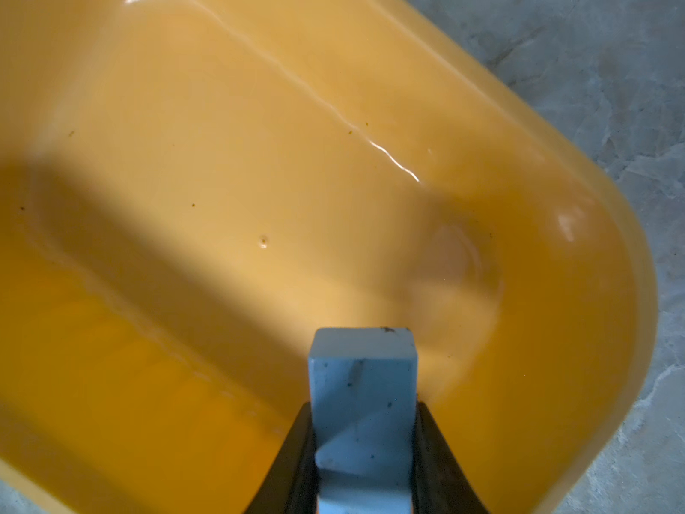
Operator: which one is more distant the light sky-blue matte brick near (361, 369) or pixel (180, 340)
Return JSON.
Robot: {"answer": "pixel (180, 340)"}
